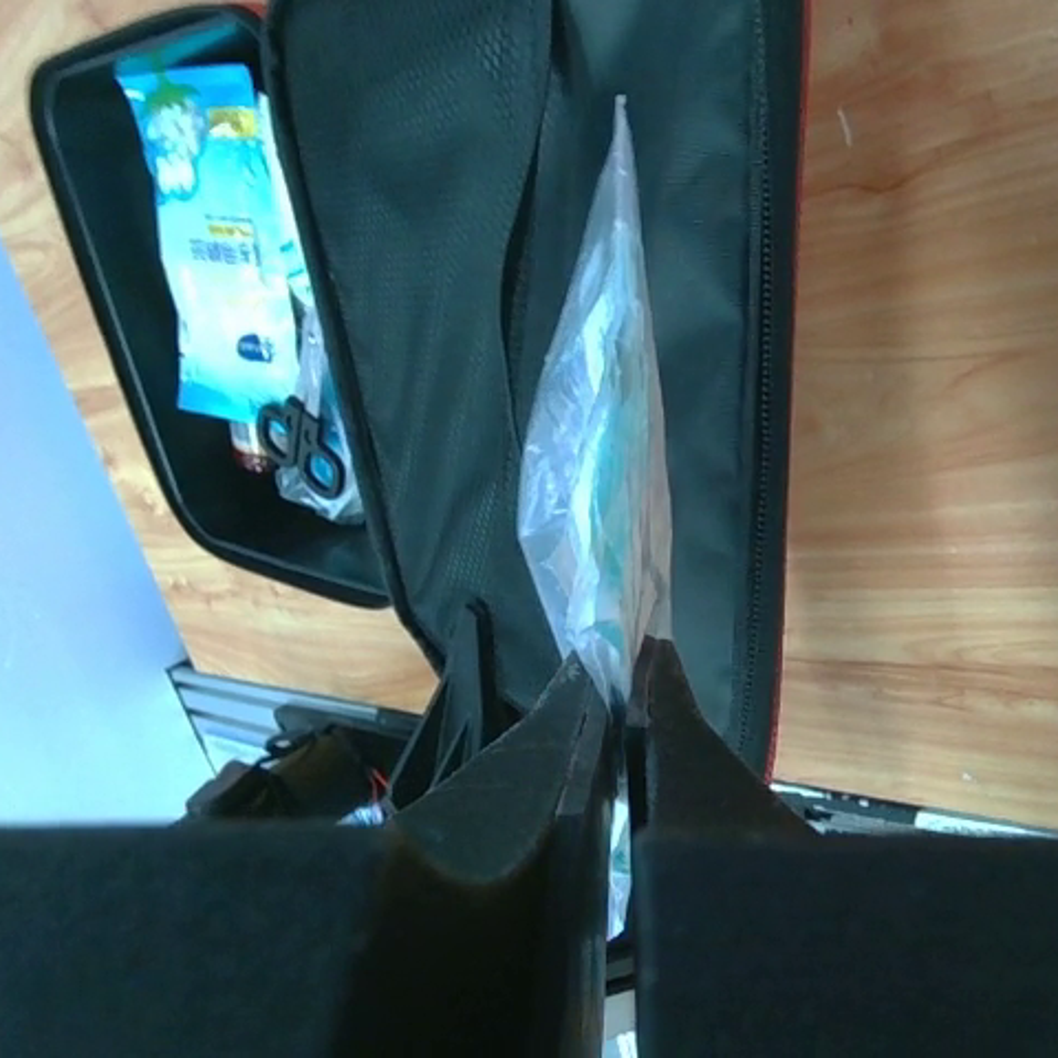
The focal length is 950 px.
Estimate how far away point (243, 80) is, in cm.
42.3
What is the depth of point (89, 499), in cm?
84.3
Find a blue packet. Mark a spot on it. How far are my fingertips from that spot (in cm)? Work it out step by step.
Where the fingertips would meet: pixel (630, 649), depth: about 14.9 cm
Blue packet: pixel (192, 100), depth: about 44.3 cm
Forward = object depth - fingertip depth = 44.3 - 14.9 = 29.4 cm
Right of the fingertips: about -21.8 cm
Down from the fingertips: about -21.9 cm
Distance = sqrt(forward^2 + right^2 + down^2) = sqrt(29.4^2 + (-21.8)^2 + (-21.9)^2) = 42.7 cm
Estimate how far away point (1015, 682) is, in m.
0.351
